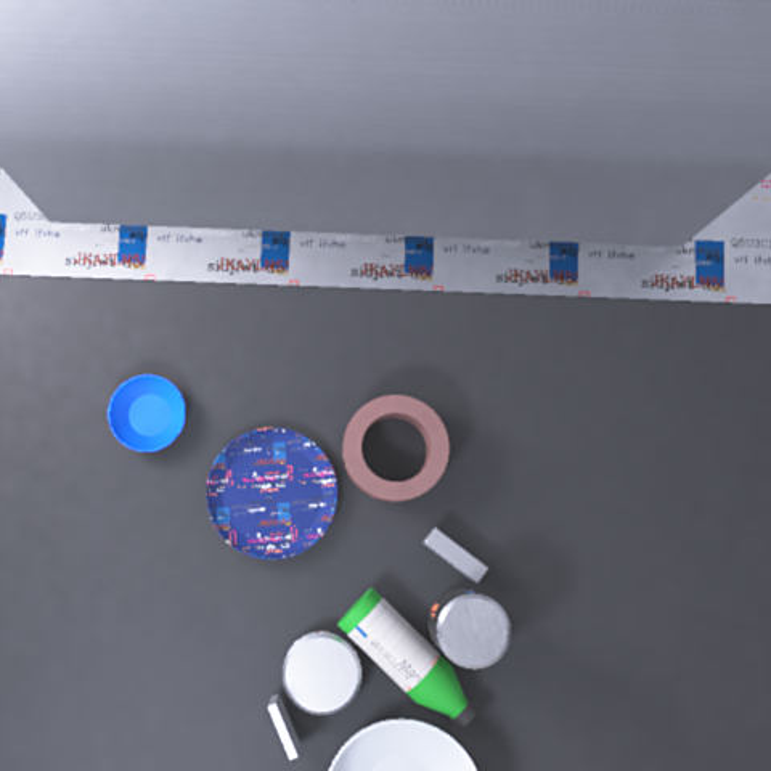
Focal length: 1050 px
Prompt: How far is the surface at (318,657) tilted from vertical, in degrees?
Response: 90°

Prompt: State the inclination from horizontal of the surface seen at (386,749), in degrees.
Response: 28°

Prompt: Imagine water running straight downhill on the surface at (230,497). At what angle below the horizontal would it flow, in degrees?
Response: 1°

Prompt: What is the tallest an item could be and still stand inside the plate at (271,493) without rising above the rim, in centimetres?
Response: 1.3 cm

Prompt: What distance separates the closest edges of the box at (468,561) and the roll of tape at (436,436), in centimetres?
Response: 3.9 cm

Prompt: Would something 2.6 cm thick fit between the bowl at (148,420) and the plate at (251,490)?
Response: Yep

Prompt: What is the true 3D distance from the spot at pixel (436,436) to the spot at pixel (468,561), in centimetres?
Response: 14.1 cm

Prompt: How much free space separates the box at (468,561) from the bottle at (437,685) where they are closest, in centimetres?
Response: 7.5 cm

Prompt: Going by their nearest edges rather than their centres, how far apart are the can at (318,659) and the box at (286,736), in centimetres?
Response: 1.1 cm

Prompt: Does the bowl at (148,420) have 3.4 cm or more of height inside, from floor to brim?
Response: Nope

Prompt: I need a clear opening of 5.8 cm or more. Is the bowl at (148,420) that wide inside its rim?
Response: Yep

